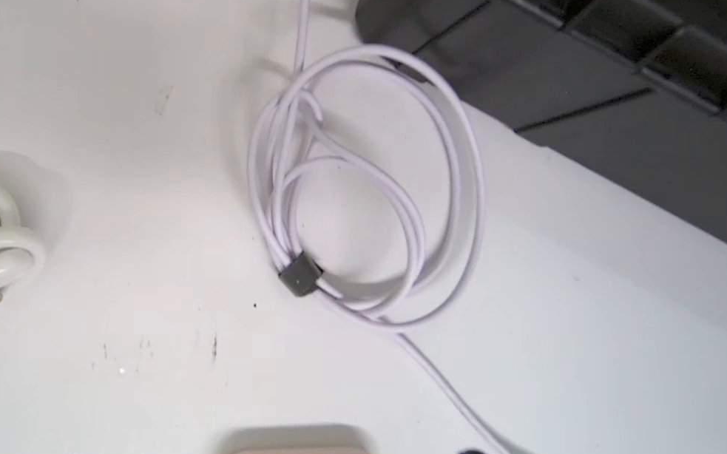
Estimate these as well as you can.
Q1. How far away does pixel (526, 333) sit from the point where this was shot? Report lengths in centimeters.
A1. 27.7 cm

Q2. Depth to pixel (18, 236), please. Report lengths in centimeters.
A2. 15.3 cm

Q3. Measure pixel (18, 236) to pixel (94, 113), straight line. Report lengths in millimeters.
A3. 67 mm

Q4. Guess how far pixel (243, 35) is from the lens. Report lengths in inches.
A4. 8.9 in

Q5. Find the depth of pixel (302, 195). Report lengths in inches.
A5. 9.2 in

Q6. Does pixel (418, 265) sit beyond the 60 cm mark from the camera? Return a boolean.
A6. False

